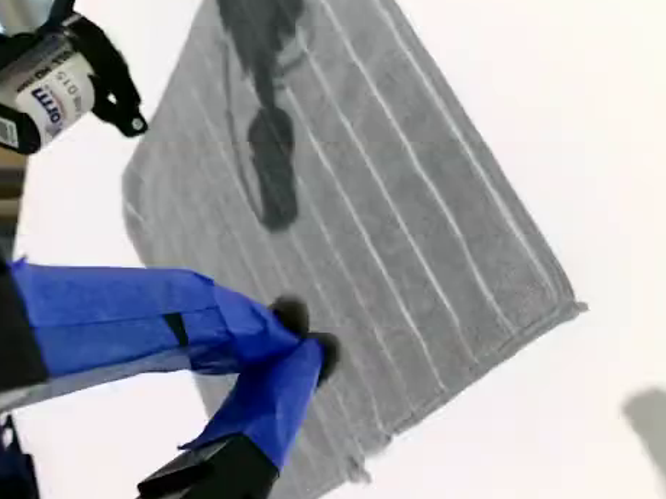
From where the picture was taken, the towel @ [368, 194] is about 0.33 m away.
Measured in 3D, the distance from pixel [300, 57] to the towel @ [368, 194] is 0.09 m.
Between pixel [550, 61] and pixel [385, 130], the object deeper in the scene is pixel [385, 130].
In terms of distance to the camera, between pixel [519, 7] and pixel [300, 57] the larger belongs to pixel [300, 57].
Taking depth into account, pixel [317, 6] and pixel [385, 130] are 0.09 m apart.
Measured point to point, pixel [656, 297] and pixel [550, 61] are 0.10 m apart.
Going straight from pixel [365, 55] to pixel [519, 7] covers 0.09 m.
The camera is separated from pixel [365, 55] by 0.33 m.
